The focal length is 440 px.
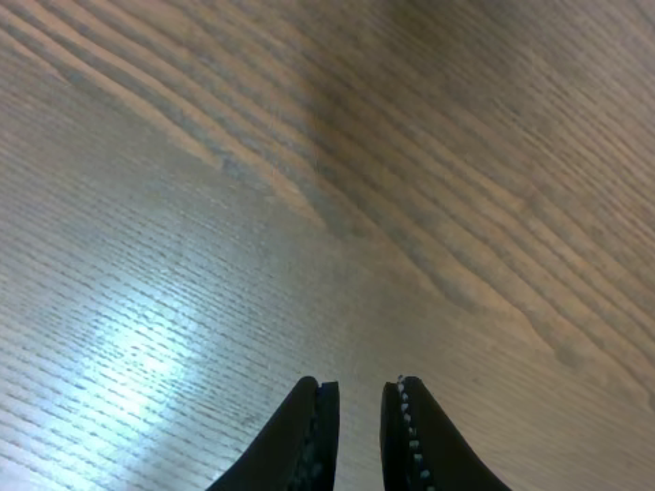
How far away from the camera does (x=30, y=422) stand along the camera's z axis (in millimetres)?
227

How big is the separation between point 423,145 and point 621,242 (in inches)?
5.48

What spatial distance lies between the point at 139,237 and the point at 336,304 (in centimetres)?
10.3

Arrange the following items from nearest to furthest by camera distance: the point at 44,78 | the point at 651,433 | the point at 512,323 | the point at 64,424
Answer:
the point at 44,78 → the point at 64,424 → the point at 512,323 → the point at 651,433

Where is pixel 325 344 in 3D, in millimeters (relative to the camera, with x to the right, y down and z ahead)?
(-1, 54, 241)

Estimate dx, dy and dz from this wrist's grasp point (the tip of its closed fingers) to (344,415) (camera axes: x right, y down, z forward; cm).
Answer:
(0.4, 6.1, 15.2)

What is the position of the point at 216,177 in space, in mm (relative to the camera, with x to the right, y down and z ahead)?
(-54, -33, 223)

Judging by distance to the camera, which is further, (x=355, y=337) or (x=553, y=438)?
(x=553, y=438)

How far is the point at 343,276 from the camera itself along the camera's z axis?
0.237 metres

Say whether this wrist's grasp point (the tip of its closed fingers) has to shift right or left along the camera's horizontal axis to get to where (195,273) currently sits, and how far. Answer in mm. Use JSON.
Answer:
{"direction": "left", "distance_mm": 72}

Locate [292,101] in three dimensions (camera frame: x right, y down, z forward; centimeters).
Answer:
(-1.7, -7.2, 22.3)

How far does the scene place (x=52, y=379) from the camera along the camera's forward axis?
0.741 feet

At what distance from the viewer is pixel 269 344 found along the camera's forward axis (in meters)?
0.237

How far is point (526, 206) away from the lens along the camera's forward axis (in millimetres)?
245

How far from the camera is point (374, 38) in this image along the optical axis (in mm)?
223

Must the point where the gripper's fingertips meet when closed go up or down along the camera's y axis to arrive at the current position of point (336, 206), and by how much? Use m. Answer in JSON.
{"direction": "up", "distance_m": 0.054}

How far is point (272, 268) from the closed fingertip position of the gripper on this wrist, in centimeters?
14.3

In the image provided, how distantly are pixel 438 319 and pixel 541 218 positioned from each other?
0.083 meters

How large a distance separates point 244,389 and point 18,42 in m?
0.193

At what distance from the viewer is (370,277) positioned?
0.239 meters

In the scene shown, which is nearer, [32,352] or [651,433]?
[32,352]

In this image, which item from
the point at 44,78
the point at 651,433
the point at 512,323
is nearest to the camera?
the point at 44,78

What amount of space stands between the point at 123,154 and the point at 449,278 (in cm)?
17.8

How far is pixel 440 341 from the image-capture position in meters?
0.249

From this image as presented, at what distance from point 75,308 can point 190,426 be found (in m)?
0.082

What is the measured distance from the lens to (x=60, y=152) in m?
0.214
